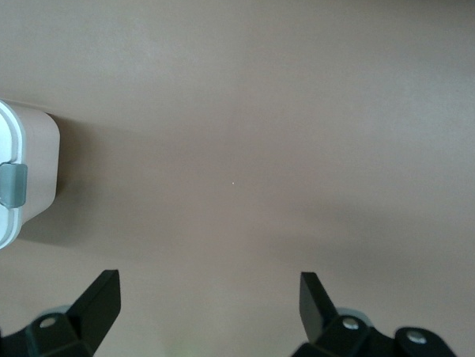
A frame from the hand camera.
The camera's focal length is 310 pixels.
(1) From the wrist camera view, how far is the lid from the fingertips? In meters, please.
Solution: 0.419
